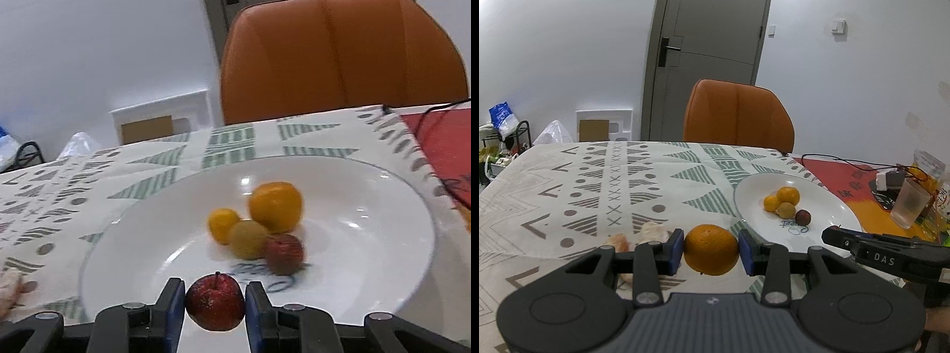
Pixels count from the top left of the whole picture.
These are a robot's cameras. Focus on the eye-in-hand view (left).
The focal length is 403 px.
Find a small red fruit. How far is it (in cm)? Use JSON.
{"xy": [214, 301], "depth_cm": 11.9}
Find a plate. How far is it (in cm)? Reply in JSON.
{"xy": [378, 214], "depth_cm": 24.0}
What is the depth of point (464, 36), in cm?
108.2
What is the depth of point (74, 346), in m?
0.085
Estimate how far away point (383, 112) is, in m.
0.445
